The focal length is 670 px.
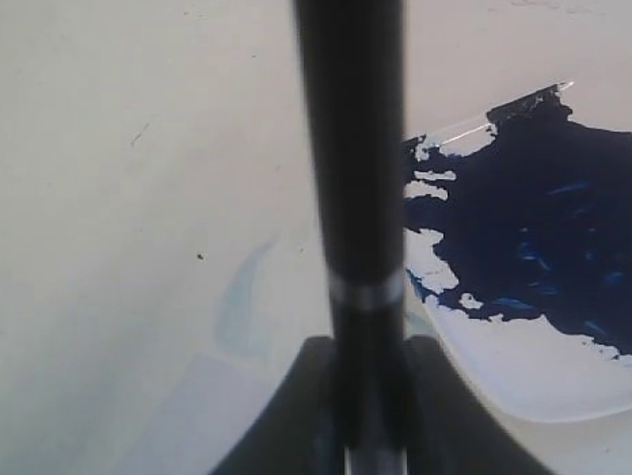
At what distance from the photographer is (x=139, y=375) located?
440 mm

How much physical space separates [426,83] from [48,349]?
1.164ft

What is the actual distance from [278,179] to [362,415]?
1.415ft

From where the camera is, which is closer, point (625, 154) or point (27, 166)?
point (625, 154)

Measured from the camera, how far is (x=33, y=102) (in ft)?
2.253

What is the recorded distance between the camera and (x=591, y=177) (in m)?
0.443

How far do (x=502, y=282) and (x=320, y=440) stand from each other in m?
0.339

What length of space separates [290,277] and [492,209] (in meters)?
0.145

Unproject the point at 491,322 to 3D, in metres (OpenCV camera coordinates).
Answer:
(0.104, 0.050, 0.392)

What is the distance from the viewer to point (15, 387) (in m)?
0.458

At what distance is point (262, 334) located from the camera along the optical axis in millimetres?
436

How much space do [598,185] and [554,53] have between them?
0.160 metres

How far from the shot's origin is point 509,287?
405 millimetres

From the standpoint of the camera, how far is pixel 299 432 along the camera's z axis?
88mm

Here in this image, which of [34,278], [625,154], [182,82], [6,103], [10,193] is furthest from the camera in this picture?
[6,103]

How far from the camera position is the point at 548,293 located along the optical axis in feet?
1.294

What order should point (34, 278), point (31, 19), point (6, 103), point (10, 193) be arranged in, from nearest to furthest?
1. point (34, 278)
2. point (10, 193)
3. point (6, 103)
4. point (31, 19)

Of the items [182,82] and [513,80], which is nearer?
[513,80]

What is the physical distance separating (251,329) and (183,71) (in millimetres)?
327

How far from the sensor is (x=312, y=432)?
3.47 inches

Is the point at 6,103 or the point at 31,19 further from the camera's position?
the point at 31,19

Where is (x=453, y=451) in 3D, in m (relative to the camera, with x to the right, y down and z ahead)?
(0.016, 0.025, 0.080)

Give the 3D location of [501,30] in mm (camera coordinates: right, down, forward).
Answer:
(165, -185, 583)
